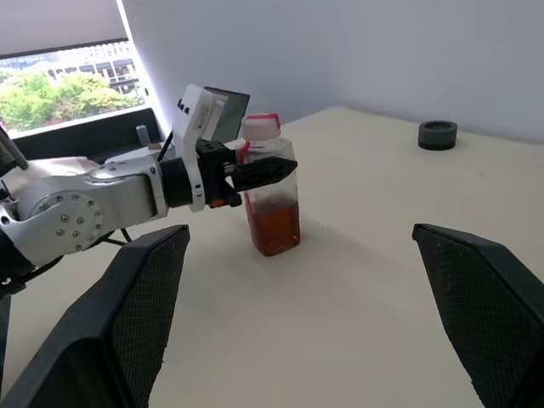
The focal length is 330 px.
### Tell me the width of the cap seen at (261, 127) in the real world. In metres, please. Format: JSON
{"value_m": 0.039}

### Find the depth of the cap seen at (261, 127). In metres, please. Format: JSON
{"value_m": 0.341}

